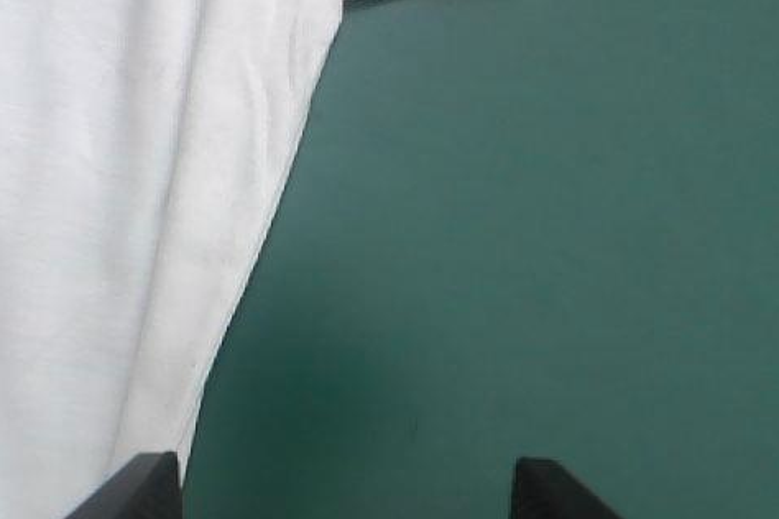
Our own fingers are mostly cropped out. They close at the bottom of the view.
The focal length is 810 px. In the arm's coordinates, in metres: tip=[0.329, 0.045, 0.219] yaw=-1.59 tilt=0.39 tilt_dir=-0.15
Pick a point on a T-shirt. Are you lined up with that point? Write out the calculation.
T-shirt: pixel (28, 242)
Where the gripper would land: (315, 413)
Gap right in the image ≈ -0.088 m
Gap up in the image ≈ 0.052 m
Image right, in the arm's axes = (cos(yaw), sin(yaw)) = (cos(-1.59), sin(-1.59)) = (-0.019, -1.000)
Image up, in the arm's axes = (-sin(yaw), cos(yaw)) = (1.000, -0.019)
Move = gap right * image right + gap up * image up = -0.088 * (-0.019, -1.000) + 0.052 * (1.000, -0.019) = (0.054, 0.087) m
Goal = tip + move = (0.329, 0.045) + (0.054, 0.087) = (0.383, 0.132) m
Length of the move = sqrt(0.054^2 + 0.087^2) = 0.102 m
Lined up (within 0.02 m)? 0.102 >= 0.02, so no
